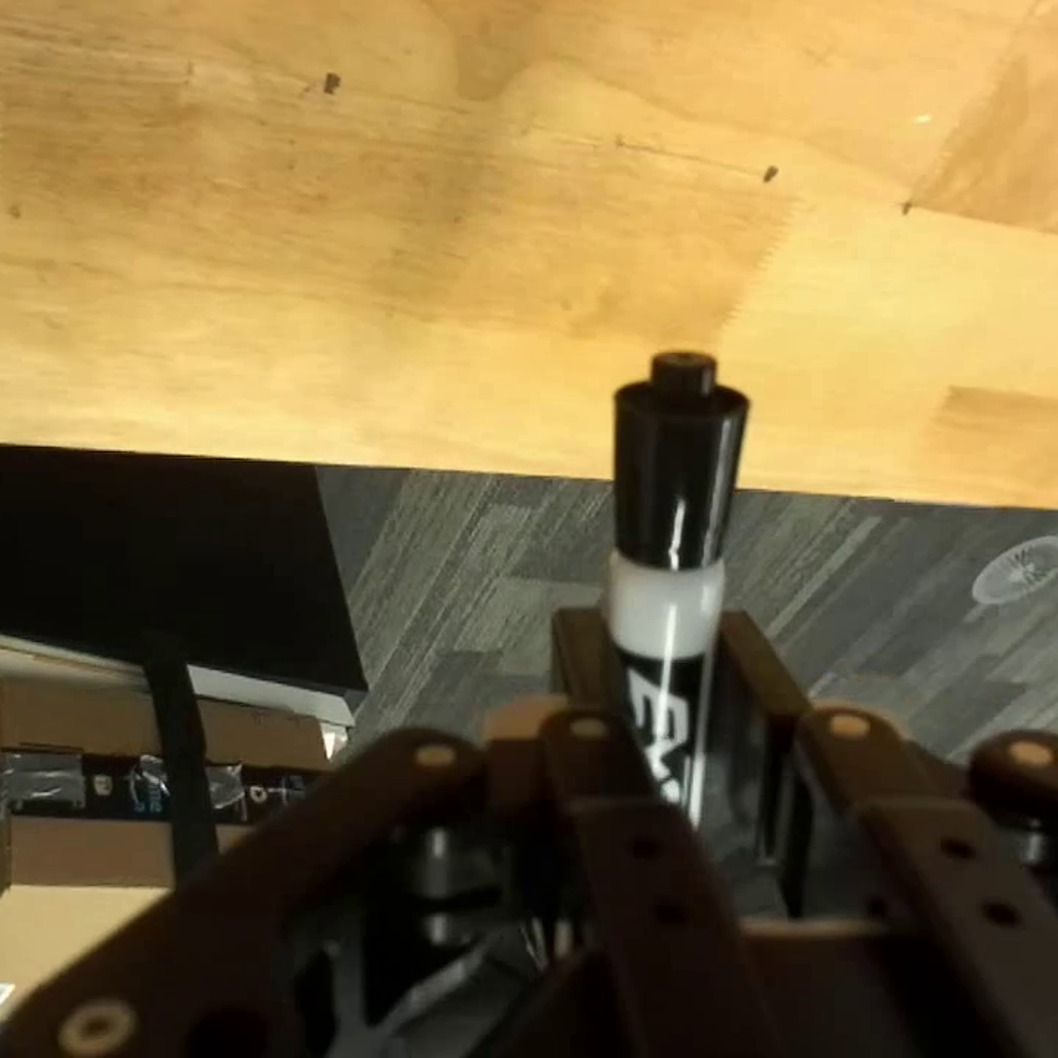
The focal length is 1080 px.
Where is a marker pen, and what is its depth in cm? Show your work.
Pixel: (676, 409)
Opposite edges: (608, 577), (722, 590)
Apparent span = √((722 - 608)² + (590 - 577)²) = 115 px
Physical span ≈ 1.6 cm
Distance = focal length × physical span / apparent span = 1080 × 1.6 / 115 = 15.0 cm
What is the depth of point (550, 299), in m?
0.396
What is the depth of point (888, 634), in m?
2.456
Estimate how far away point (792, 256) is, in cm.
41.0
